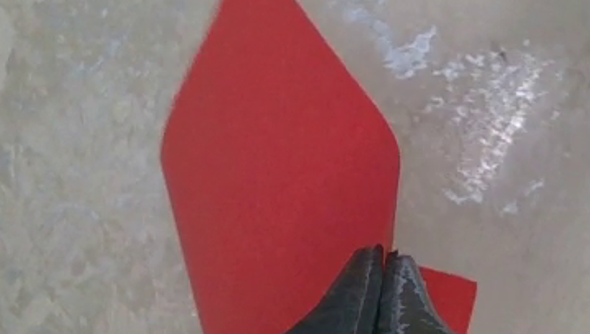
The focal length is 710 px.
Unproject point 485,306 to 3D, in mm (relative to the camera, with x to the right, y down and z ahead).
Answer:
(98, 72, 351)

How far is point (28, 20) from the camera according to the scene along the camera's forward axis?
40.5 centimetres

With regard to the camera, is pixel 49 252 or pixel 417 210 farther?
pixel 49 252

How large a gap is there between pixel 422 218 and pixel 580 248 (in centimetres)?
8.3

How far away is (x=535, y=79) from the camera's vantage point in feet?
1.156

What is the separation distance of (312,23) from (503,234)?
149mm

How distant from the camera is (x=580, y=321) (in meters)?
0.342

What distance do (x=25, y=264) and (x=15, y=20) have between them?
0.130 m

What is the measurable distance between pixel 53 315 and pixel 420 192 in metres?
0.201

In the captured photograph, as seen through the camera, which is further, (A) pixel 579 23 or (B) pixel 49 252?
(B) pixel 49 252

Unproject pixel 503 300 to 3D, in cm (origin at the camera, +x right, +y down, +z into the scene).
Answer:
(10.7, 6.9, 35.0)

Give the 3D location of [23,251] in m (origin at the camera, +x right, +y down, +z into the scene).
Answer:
(-0.138, 0.044, 0.398)

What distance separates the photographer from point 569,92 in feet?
1.144

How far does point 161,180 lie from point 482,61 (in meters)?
0.179

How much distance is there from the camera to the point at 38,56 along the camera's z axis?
0.403 metres

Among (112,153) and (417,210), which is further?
(112,153)

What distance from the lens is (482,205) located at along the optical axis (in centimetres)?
35.4

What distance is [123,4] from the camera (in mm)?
396

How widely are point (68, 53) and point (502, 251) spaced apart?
0.252m

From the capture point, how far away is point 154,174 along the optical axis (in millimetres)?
386

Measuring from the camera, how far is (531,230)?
1.144 feet
